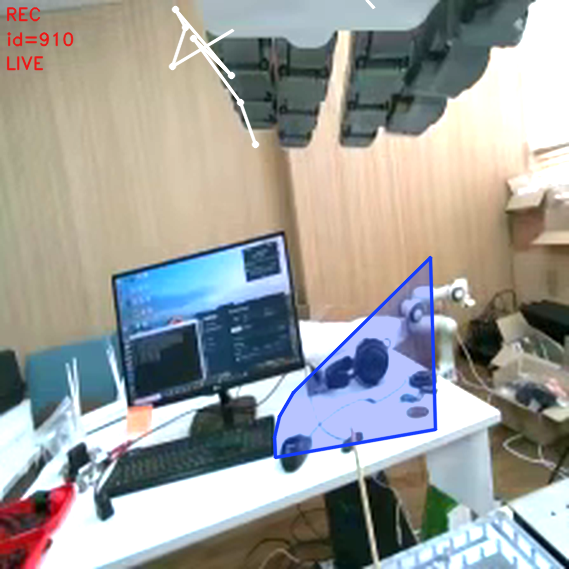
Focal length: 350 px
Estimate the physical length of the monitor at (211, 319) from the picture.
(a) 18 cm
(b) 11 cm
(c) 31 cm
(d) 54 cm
(d) 54 cm
